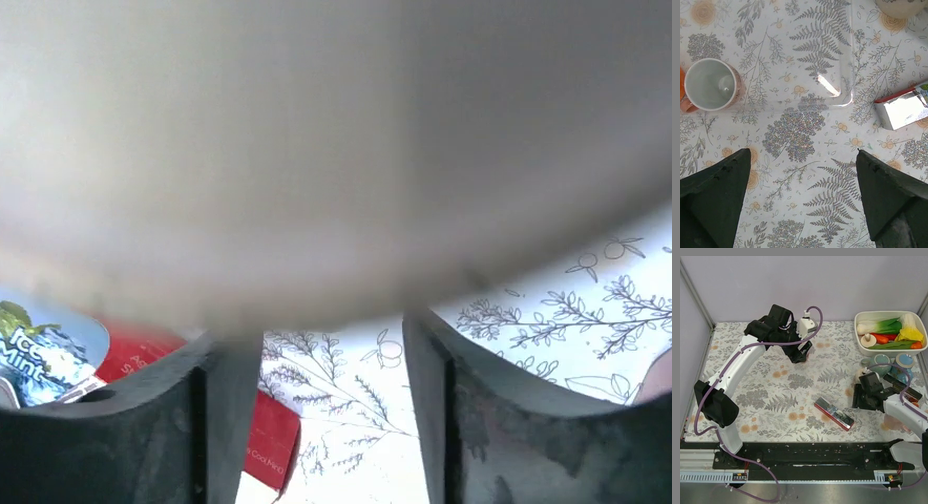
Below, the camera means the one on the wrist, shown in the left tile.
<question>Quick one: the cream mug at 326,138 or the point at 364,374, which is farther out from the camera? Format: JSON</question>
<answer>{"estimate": "point at 364,374"}</answer>
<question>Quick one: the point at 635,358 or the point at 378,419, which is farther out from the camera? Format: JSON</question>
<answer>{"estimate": "point at 378,419"}</answer>
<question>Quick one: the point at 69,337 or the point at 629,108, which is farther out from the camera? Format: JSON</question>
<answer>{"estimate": "point at 69,337"}</answer>
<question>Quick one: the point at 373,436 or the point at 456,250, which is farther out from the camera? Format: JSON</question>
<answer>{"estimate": "point at 373,436"}</answer>
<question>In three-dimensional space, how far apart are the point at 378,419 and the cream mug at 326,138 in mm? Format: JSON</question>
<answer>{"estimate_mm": 124}</answer>
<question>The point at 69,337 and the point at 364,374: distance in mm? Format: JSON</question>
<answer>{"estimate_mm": 115}</answer>
